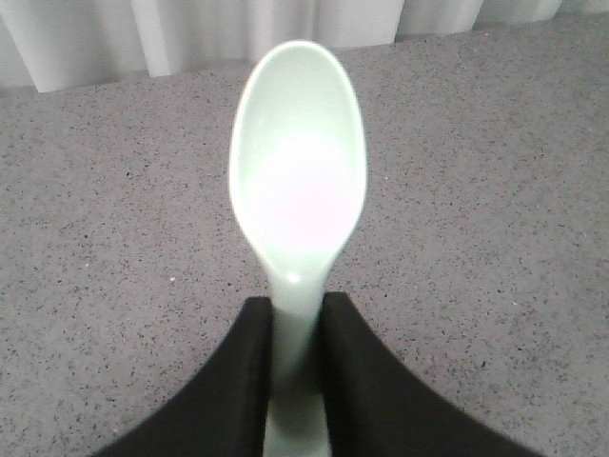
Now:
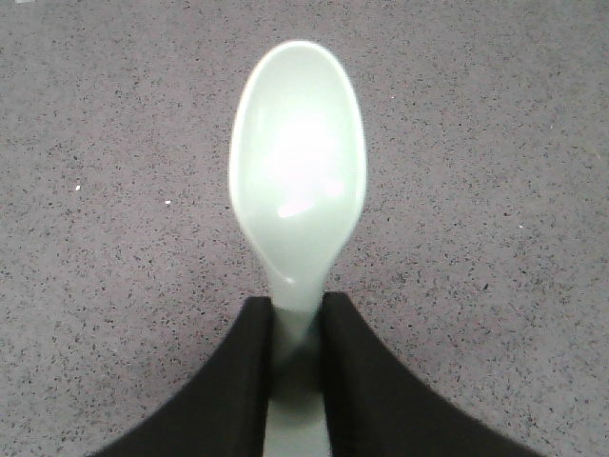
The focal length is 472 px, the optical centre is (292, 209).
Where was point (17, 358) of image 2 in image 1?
[18, 438]
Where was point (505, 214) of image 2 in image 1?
[499, 291]
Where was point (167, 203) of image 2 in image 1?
[172, 280]
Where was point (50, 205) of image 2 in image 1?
[60, 282]
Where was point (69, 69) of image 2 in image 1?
[85, 152]
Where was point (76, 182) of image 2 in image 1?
[85, 260]
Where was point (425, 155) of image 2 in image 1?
[419, 233]
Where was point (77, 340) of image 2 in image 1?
[78, 419]
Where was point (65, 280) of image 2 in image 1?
[69, 357]
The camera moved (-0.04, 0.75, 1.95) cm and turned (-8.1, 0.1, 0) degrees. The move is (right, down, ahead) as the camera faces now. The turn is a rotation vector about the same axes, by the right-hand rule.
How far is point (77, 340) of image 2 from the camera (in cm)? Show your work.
Same point in image 1: (78, 419)
Lens distortion: small
With the camera's turn undone = (78, 419) rotated by (8.1, -0.1, 0) degrees = (88, 343)
Parallax in x = 88 − 77 = 11 px
Pixels from centre = 88 − 292 = -204 px
Depth = (focal length × move right − pixels from centre × move ahead) ÷ parallax = (472 × (-0.04) − (-204) × 1.95) ÷ 11 = (-18.88 − (-397.8)) ÷ 11 = 378.92 ÷ 11 = 34.4 cm
